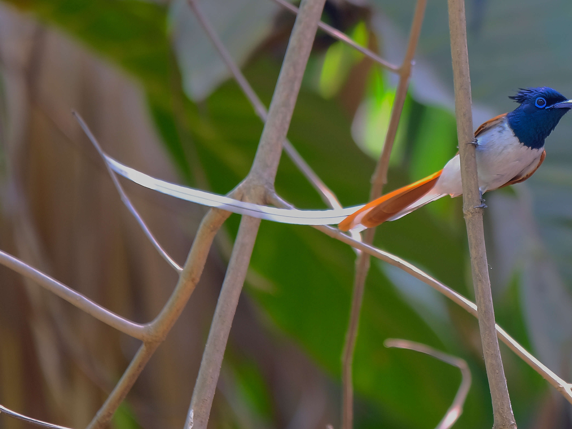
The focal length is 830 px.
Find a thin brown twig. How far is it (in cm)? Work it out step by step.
Location: (126, 198)
Opposite edges: (72, 110), (177, 272)
Span in pixels = sqrt((177 - 72)^2 + (272 - 110)^2) = 193 px
Real span: about 12.4 cm
Depth = focal length * real span / span in pixels = 830 * 12.4 / 193 = 53.3 cm
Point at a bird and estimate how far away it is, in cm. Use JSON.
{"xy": [494, 159], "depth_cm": 62.3}
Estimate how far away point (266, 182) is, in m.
0.539
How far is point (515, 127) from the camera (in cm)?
63.0
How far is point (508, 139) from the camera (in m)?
0.625
